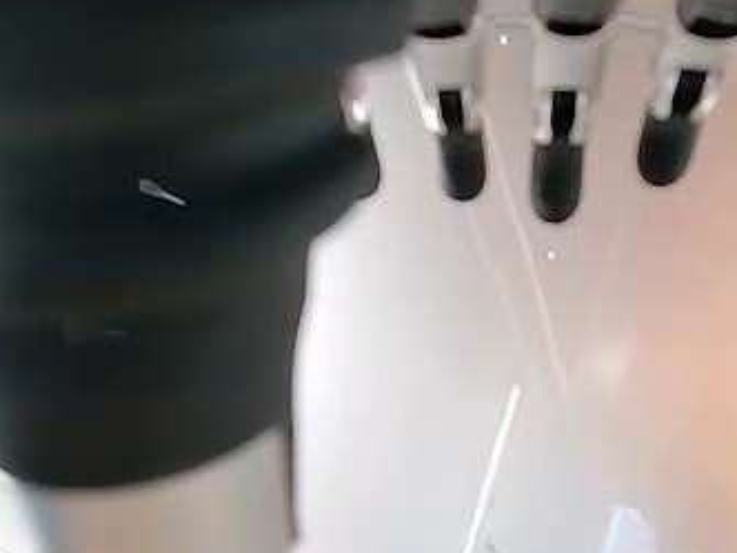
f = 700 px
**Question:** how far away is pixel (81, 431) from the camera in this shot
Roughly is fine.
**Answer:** roughly 3 inches

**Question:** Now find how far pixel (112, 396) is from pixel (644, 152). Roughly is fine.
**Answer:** roughly 6 inches

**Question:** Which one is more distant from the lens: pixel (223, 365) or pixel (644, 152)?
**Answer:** pixel (644, 152)

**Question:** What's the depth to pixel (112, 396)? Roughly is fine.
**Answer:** roughly 3 inches

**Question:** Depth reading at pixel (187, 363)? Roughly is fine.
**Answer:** roughly 3 inches

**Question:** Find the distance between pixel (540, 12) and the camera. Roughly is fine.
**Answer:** roughly 6 inches

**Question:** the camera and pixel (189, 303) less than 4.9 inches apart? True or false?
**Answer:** true

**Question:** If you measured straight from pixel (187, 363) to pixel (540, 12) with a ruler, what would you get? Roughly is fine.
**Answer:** roughly 4 inches

